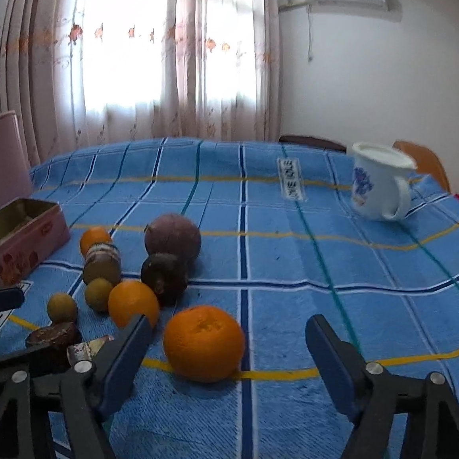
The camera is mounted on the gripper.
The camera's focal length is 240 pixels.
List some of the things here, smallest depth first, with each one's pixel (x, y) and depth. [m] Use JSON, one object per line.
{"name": "orange fruit", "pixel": [204, 344], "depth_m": 0.119}
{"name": "small brown longan", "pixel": [61, 307], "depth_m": 0.147}
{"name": "orange fruit", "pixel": [129, 298], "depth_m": 0.148}
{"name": "small brown longan", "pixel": [97, 292], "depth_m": 0.165}
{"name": "orange fruit", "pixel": [93, 235], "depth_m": 0.211}
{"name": "white floral mug", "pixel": [380, 191], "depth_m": 0.275}

